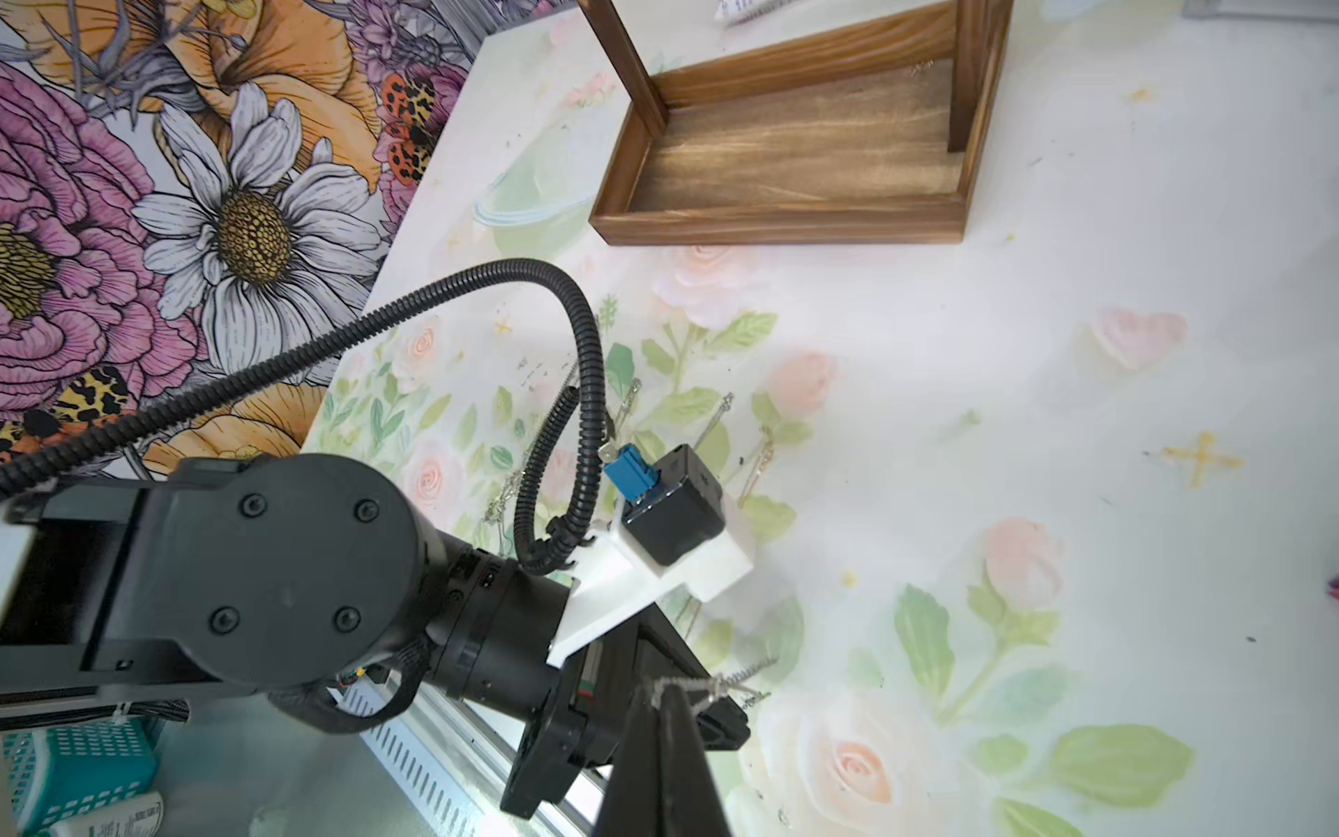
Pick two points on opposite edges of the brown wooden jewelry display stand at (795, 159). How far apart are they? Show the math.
Actual size ~ 16.1 cm
Edge pixels: (795, 40), (795, 242)
Apparent size = 242 - 40 = 202 px
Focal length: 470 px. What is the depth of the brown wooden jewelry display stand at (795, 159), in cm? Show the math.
Distance = focal length * actual size / apparent size = 470 * 16.1 / 202 = 37.5 cm
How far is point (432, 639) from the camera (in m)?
0.188
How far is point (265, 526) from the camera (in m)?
0.128
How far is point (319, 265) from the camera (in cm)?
67.1
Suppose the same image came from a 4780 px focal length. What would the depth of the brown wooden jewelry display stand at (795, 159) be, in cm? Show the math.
Distance = focal length * actual size / apparent size = 4780 * 16.1 / 202 = 381.0 cm
